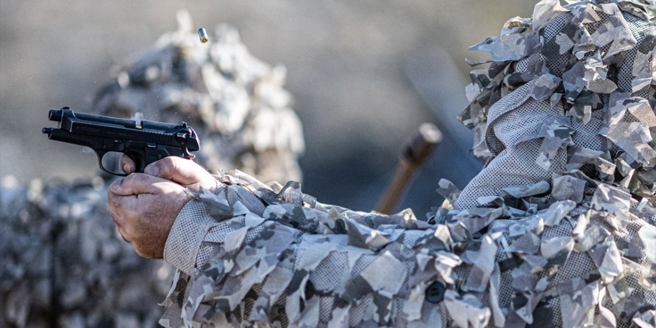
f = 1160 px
Where along the depth axis is the black semi-automatic pistol @ x=123, y=137, counting from the camera? Report lengths in m. Reply in plain English.

It's 1.48 m away.

What is the longest dimension of the black semi-automatic pistol @ x=123, y=137? Report lengths in m. Reply in plain English.

Around 0.20 m, longest side.

